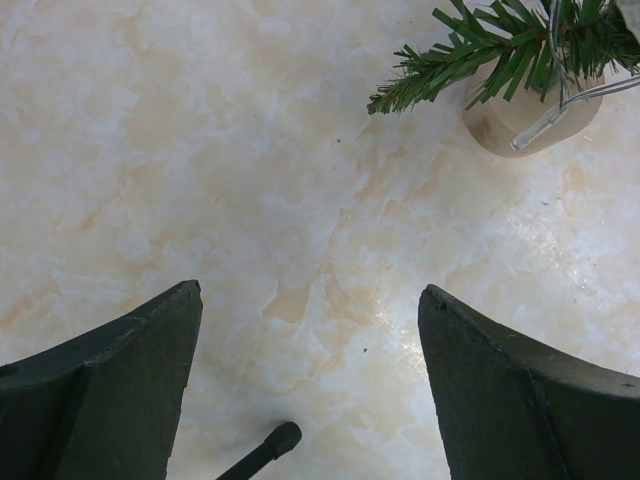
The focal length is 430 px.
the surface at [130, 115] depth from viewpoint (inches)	13.1
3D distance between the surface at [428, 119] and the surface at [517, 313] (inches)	6.3
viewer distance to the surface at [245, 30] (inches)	13.1
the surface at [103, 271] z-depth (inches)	13.0
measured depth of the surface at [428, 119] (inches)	12.9
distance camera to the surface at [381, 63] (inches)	13.0
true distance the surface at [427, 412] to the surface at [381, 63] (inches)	10.4
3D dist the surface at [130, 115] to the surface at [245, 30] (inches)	4.4
